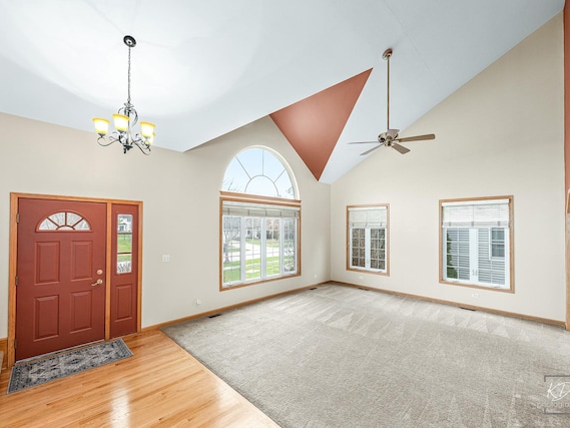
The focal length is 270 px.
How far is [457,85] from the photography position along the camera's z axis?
501 cm

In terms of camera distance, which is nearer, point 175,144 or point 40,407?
point 40,407

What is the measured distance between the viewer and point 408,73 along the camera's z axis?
4245 millimetres

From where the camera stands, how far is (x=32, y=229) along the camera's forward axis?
10.5 ft

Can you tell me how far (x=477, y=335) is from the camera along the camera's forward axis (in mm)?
3845

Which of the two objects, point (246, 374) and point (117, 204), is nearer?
point (246, 374)

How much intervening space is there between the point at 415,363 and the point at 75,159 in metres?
4.86

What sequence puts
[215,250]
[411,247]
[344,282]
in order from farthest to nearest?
[344,282]
[411,247]
[215,250]

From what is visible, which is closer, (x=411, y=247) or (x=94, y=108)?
(x=94, y=108)

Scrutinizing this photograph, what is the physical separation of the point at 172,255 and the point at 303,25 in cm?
358

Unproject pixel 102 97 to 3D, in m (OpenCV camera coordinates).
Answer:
(-2.01, -1.28, 2.98)

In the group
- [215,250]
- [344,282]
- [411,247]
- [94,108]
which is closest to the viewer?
[94,108]

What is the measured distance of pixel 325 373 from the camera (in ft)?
9.47

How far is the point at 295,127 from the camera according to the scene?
5.72 meters

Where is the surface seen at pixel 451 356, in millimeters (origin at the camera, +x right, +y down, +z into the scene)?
(2034, 1741, 3253)

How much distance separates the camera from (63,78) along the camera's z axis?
2694 mm

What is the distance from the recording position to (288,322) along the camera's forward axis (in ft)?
14.3

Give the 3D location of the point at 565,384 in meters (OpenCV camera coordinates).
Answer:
(2.81, 1.71, 2.65)

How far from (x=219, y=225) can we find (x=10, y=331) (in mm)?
2870

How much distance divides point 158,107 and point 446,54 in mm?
4246

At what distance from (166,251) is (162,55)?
2.75 m

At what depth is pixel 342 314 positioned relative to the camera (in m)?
4.72

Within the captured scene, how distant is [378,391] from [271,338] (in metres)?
1.60
